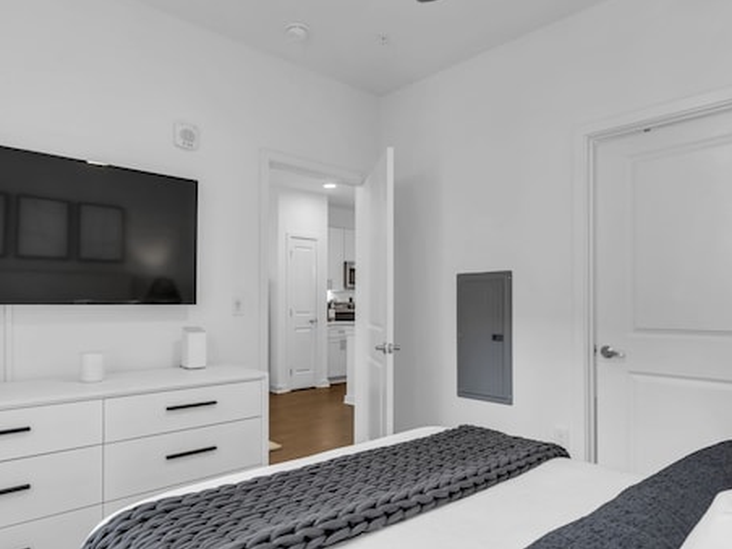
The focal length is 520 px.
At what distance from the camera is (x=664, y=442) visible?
2.61 m

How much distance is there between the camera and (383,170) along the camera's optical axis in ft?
11.3

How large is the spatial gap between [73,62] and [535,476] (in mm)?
2694

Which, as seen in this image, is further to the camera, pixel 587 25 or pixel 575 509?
pixel 587 25

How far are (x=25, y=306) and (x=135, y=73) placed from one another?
1.33 m

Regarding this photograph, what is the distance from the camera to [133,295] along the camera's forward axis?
8.44ft

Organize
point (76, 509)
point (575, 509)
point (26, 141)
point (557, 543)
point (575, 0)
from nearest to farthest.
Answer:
point (557, 543), point (575, 509), point (76, 509), point (26, 141), point (575, 0)

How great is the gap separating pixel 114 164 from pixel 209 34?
1.01 m

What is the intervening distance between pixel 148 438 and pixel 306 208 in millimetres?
4882

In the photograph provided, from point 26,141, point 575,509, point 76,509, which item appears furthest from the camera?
point 26,141

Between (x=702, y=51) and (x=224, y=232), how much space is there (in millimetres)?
2573

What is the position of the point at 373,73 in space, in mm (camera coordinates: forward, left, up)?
(3644, -41, 1374)

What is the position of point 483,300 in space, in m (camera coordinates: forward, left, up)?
(3.31, -0.73, -0.17)

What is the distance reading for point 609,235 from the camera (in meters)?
2.85

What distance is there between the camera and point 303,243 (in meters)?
6.72

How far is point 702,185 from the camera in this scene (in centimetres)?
257

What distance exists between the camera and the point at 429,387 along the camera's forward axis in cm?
361

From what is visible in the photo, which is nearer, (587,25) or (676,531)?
(676,531)

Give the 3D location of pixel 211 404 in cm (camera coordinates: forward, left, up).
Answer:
(238, 73, -61)

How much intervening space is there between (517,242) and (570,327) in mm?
597

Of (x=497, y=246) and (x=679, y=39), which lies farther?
(x=497, y=246)

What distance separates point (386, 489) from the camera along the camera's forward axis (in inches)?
49.2

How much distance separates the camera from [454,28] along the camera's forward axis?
10.1 feet
